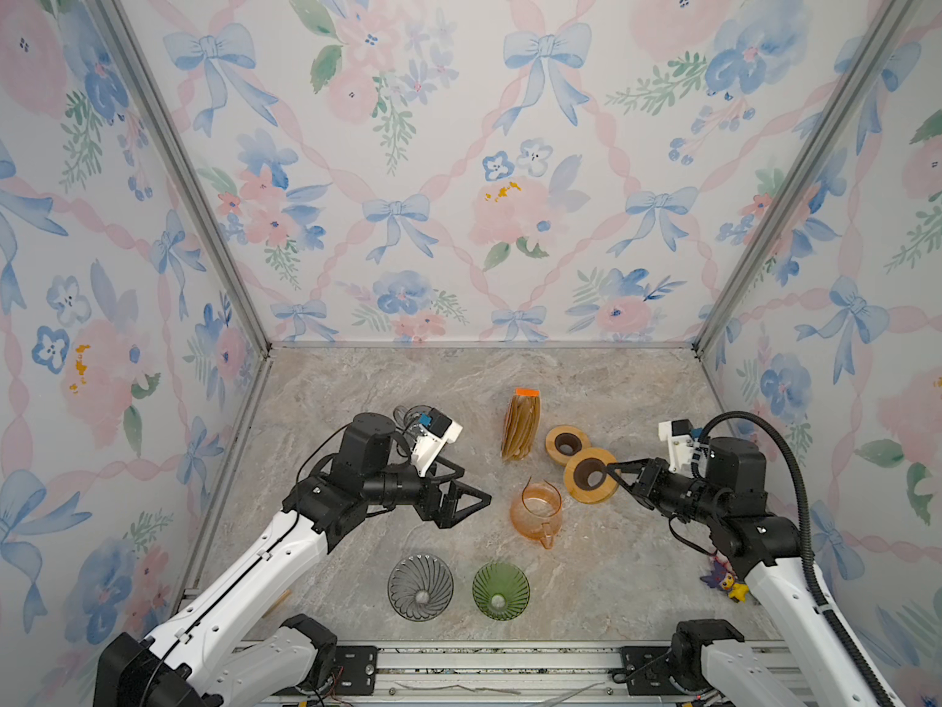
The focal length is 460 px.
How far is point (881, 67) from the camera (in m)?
0.758
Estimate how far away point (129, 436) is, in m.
0.756
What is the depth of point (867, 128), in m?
0.788
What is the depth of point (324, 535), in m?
0.527
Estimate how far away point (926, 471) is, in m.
0.668
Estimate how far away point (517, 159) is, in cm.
91.9
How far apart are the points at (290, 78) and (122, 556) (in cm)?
85.9
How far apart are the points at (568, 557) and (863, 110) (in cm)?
95.3
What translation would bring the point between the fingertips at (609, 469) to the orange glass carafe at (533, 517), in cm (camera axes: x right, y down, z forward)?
-10.0, 13.0, 17.6
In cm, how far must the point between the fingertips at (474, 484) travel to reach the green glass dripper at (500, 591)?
24.4
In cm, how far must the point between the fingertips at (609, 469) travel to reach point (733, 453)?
21.8
